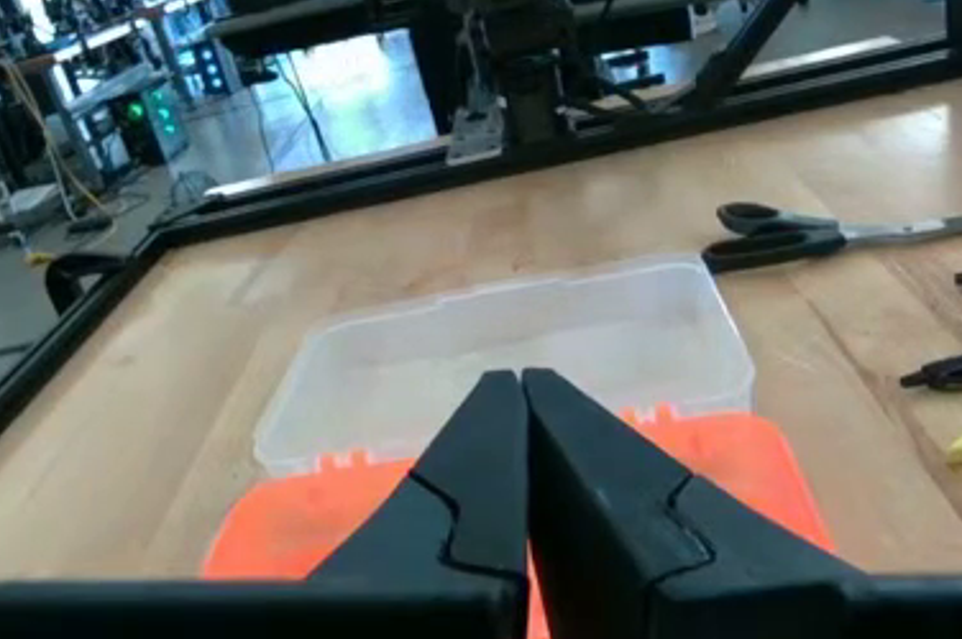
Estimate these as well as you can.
my fingertips and the dark pen seen at (960, 371): how far apart? (in cm) Just the number.
32.4
Lateral offset, tool tip to the small black-handled scissors seen at (784, 238)? (in cm) Just the number. Use signs: + is right.
19.5
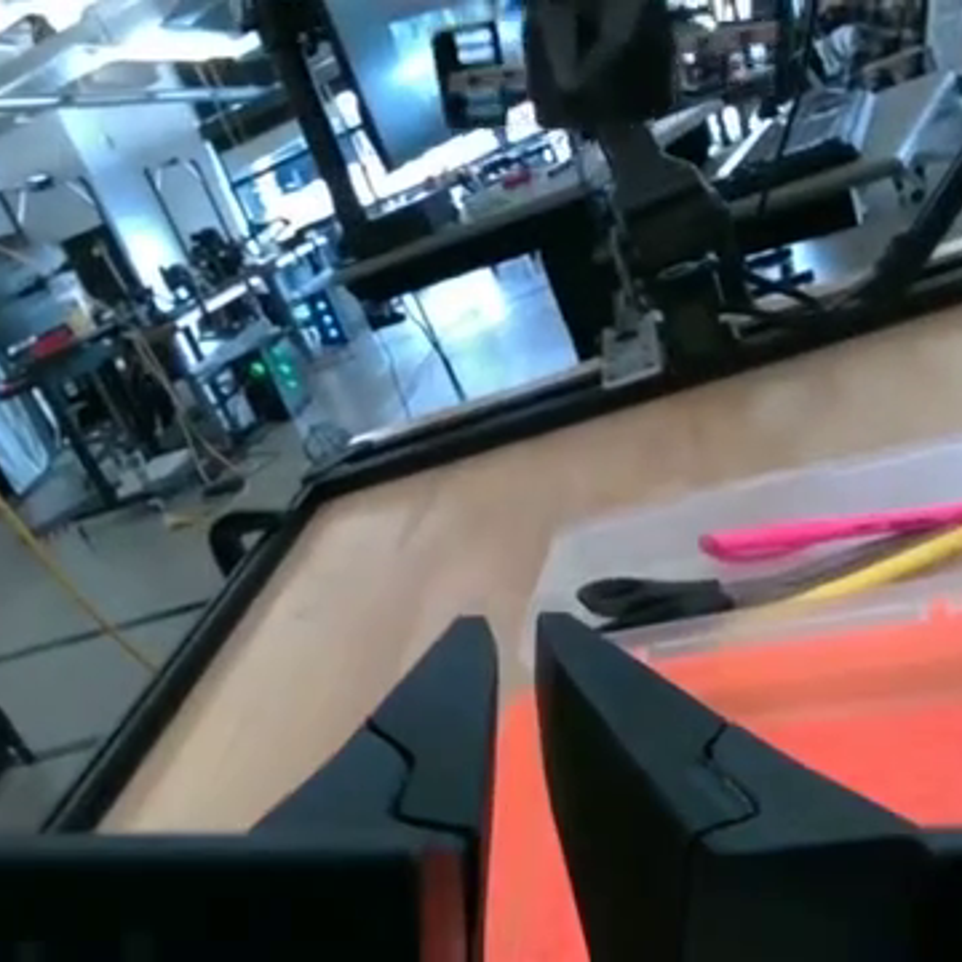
my fingertips and the pink pen seen at (760, 543): how far apart? (in cm) Just the number.
37.0
